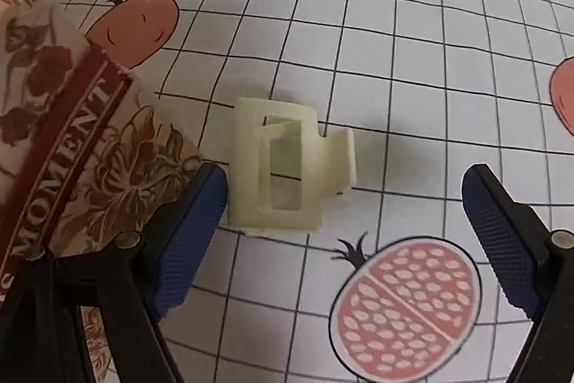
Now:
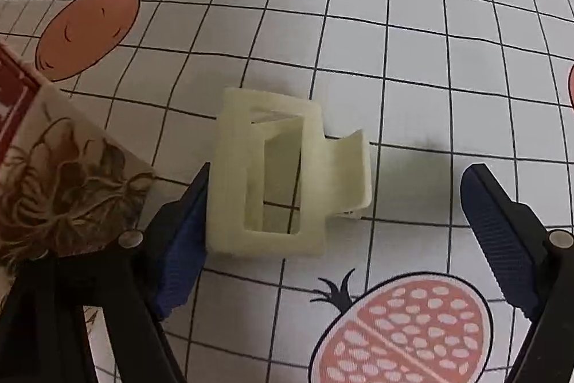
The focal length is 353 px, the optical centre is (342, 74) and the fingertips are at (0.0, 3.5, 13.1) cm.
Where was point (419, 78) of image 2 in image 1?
[420, 79]
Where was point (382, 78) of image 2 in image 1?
[390, 79]
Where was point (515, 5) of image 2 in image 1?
[504, 18]
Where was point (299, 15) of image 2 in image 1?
[320, 26]
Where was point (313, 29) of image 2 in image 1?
[332, 38]
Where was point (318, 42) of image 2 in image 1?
[337, 49]
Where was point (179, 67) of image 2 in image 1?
[218, 68]
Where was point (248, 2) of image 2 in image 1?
[276, 14]
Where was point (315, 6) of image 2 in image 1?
[333, 18]
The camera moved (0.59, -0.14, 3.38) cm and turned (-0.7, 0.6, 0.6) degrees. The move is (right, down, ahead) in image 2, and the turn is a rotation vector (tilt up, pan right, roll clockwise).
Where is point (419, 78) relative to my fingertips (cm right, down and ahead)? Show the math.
Match in image 1: (420, 79)
Lens distortion: small
With the camera's turn undone = (420, 79) rotated by (0.7, -0.6, -0.6) degrees = (416, 74)
Disparity in y = 74 - 78 = -4 px, too small to triangulate
Estimated depth ≈ 15.7 cm
Right of the camera = (x - centre x) * depth / focal length = (419 - 342) * 15.7 / 353 = 3.4 cm
Down from the camera = (y - centre y) * depth / focal length = (78 - 74) * 15.7 / 353 = 0.2 cm
From the fingertips = (right, down, depth) - fingertips = (3.4, 0.2, 15.7) - (0.0, 3.5, 13.1) = (3.4, -3.3, 2.6) cm
Would closing now pinch that exact spot? no
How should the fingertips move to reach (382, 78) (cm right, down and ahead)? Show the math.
Match in image 1: (390, 79)
Lens distortion: small
With the camera's turn undone = (390, 79) rotated by (0.7, -0.6, -0.6) degrees = (386, 74)
Disparity in x = 386 - 382 = 4 px, too small to triangulate
Estimated depth ≈ 15.6 cm
Right of the camera = (x - centre x) * depth / focal length = (382 - 342) * 15.6 / 353 = 1.8 cm
Down from the camera = (y - centre y) * depth / focal length = (78 - 74) * 15.6 / 353 = 0.2 cm
From the fingertips = (right, down, depth) - fingertips = (1.8, 0.2, 15.6) - (0.0, 3.5, 13.1) = (1.8, -3.3, 2.5) cm
Would closing now pinch that exact spot? no
